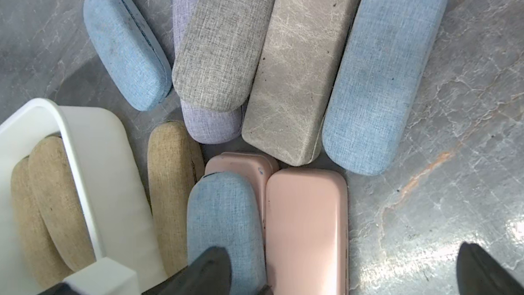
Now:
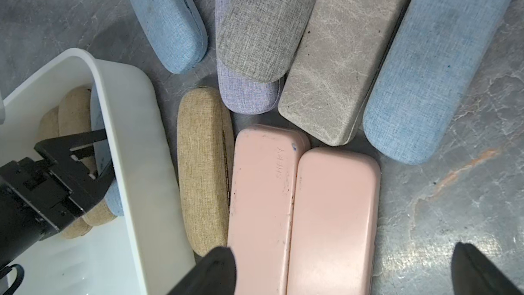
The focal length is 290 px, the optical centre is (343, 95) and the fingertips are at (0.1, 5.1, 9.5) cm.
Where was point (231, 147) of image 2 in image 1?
[200, 178]
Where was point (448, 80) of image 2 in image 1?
[393, 92]
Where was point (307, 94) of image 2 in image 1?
[268, 119]
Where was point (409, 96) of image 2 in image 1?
[360, 110]
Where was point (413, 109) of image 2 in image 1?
[365, 123]
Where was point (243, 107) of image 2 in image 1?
[209, 137]
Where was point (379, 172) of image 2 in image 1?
[345, 186]
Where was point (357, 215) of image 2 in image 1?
[326, 231]
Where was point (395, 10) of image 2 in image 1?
[341, 31]
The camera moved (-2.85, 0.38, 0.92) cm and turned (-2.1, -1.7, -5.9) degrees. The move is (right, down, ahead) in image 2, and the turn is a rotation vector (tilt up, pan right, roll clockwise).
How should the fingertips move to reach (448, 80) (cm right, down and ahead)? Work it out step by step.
Same point in image 1: (393, 92)
Lens distortion: small
With the camera's turn undone = (393, 92) rotated by (2.1, 1.7, 5.9) degrees = (403, 87)
Shift in x = 403 - 448 = -45 px
Pixels from centre = 403 - 343 = 60 px
Depth = (focal length * move right - pixels from centre * move ahead) / shift = (290 * (-2.85) - 60 * 0.92) / (-45) = (-826.5 - 55.2) / (-45) = -881.7 / (-45) = 19.6 cm
Right of the camera = (x - centre x) * depth / focal length = (448 - 343) * 19.6 / 290 = 7.1 cm
Down from the camera = (y - centre y) * depth / focal length = (80 - 95) * 19.6 / 290 = -1.0 cm
From the fingertips = (right, down, depth) - fingertips = (7.1, -1.0, 19.6) - (0.1, 5.1, 9.5) = (7.0, -6.1, 10.1) cm
Between the fingers? no
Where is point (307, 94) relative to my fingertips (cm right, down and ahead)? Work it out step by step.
Same point in image 1: (268, 119)
Lens distortion: small
With the camera's turn undone = (268, 119) rotated by (2.1, 1.7, 5.9) degrees = (276, 101)
Shift in x = 276 - 307 = -31 px
Pixels from centre = 276 - 343 = -67 px
Depth = (focal length * move right - pixels from centre * move ahead) / shift = (290 * (-2.85) - (-67) * 0.92) / (-31) = (-826.5 - (-61.64)) / (-31) = -764.86 / (-31) = 24.7 cm
Right of the camera = (x - centre x) * depth / focal length = (307 - 343) * 24.7 / 290 = -3.1 cm
Down from the camera = (y - centre y) * depth / focal length = (94 - 95) * 24.7 / 290 = -0.1 cm
From the fingertips = (right, down, depth) - fingertips = (-3.1, -0.1, 24.7) - (0.1, 5.1, 9.5) = (-3.2, -5.2, 15.2) cm
Between the fingers? no
